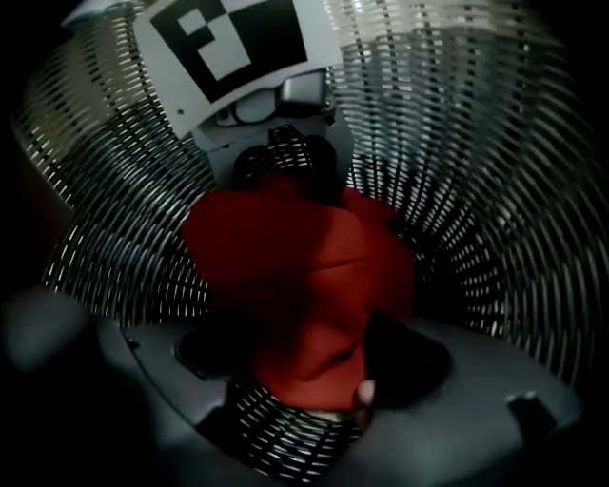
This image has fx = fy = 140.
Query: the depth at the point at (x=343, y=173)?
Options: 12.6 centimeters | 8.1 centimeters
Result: 12.6 centimeters
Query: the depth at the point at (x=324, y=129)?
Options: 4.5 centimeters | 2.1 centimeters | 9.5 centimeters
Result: 9.5 centimeters
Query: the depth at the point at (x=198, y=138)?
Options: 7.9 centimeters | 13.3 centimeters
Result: 7.9 centimeters
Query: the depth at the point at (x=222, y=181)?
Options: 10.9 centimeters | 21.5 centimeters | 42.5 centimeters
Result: 10.9 centimeters
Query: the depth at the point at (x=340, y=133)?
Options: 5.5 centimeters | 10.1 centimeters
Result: 10.1 centimeters
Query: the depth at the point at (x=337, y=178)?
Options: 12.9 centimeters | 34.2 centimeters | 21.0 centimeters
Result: 12.9 centimeters
